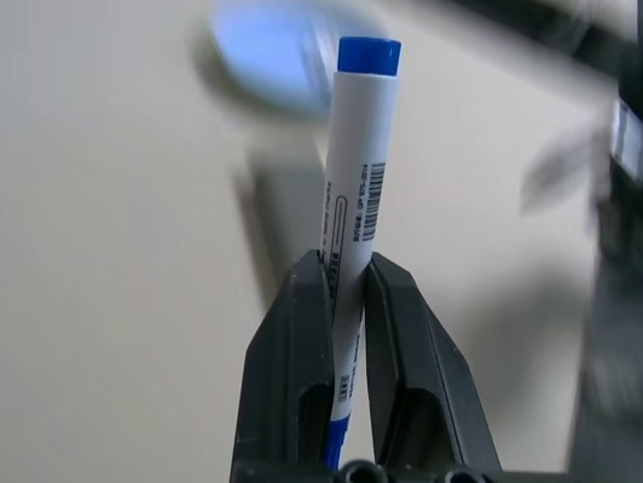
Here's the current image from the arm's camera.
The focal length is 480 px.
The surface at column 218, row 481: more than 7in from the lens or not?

yes

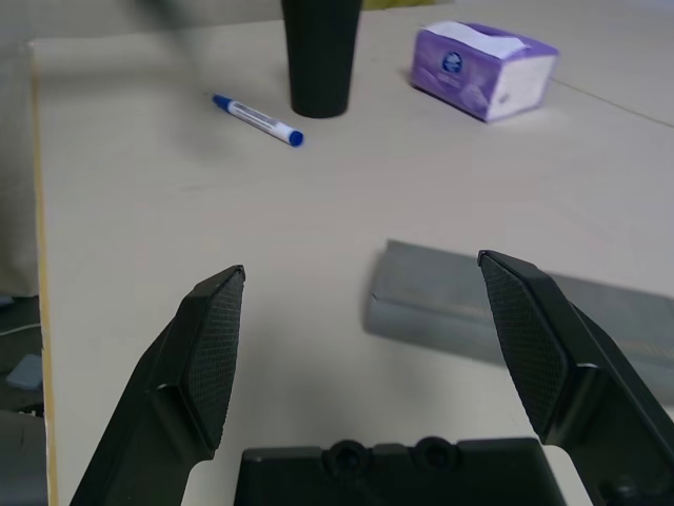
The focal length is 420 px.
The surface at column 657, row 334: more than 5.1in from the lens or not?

yes

